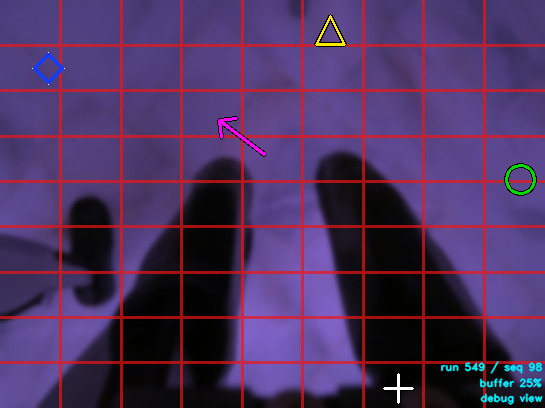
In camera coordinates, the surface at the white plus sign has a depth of 80 mm.
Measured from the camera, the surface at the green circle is 703 mm away.
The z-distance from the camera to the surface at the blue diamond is 626 mm.
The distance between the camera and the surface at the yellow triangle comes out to 664 mm.
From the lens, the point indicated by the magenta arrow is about 649 mm away.
